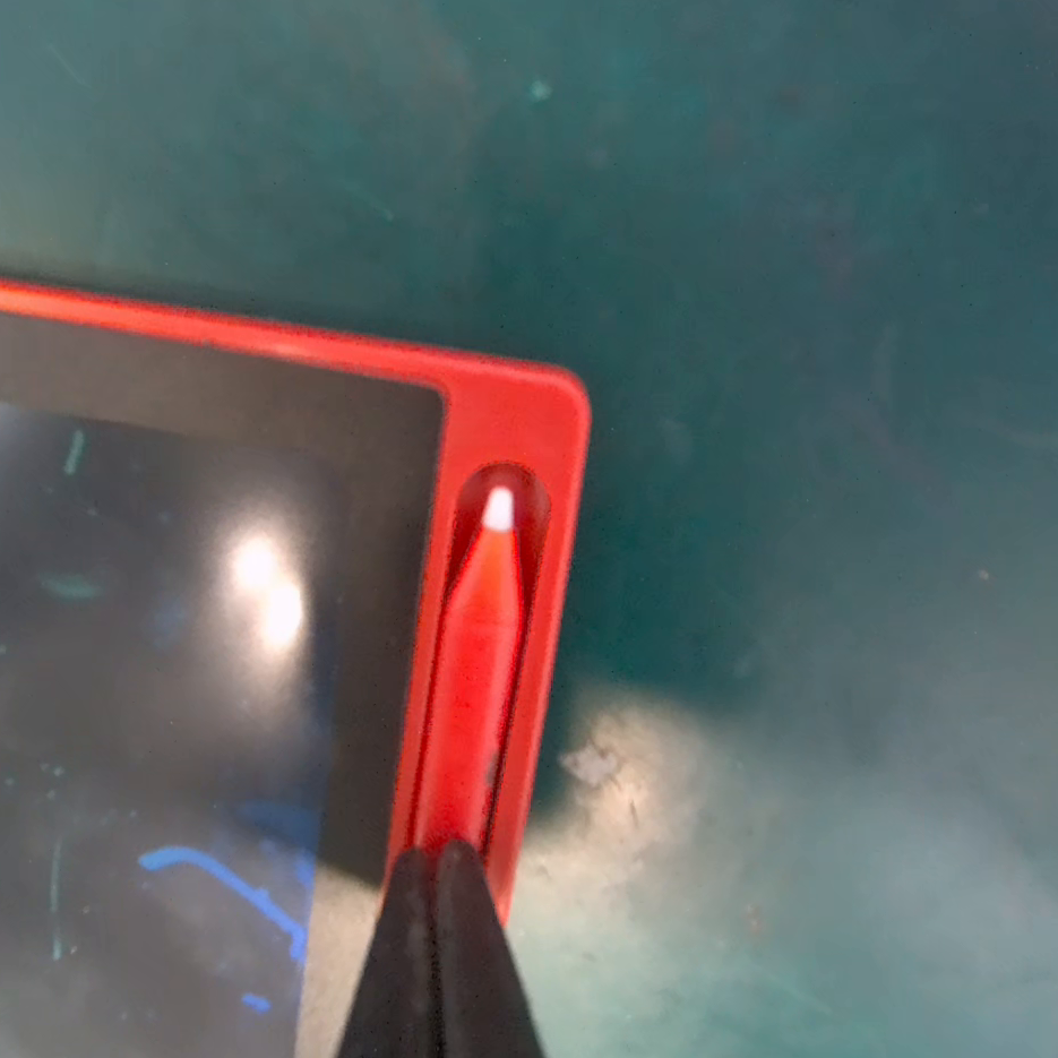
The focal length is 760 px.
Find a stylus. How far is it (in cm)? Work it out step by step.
Location: (481, 619)
Edge pixels: (442, 846), (507, 488)
Apparent size = √((507 - 442)² + (846 - 488)²) = 364 px
Real size ≈ 4.1 cm
Depth = focal length × real size / apparent size = 760 × 4.1 / 364 = 8.6 cm
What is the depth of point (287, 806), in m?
0.095
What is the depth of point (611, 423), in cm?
8.2
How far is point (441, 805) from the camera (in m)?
0.090
